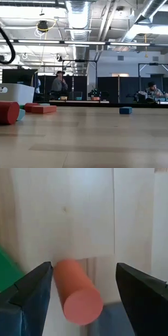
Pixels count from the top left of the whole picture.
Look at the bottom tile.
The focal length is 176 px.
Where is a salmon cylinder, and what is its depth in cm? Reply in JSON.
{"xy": [77, 291], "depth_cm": 12.1}
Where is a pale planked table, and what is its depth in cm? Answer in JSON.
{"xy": [71, 200], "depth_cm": 16.6}
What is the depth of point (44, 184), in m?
0.158
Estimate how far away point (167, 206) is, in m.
0.188
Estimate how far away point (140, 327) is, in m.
0.080
